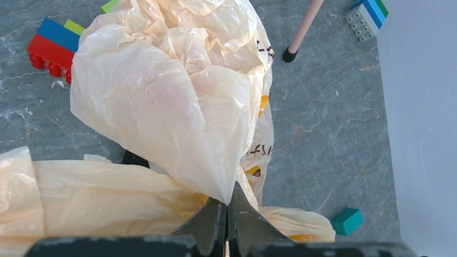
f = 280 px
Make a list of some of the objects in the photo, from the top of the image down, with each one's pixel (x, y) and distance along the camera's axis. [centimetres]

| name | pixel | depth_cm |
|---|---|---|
| gray toy brick | [358, 18] | 52.1 |
| green toy brick | [71, 25] | 27.5 |
| blue toy brick | [50, 30] | 26.3 |
| red toy brick | [41, 51] | 25.8 |
| wooden stick | [289, 55] | 43.4 |
| teal toy block | [348, 221] | 46.5 |

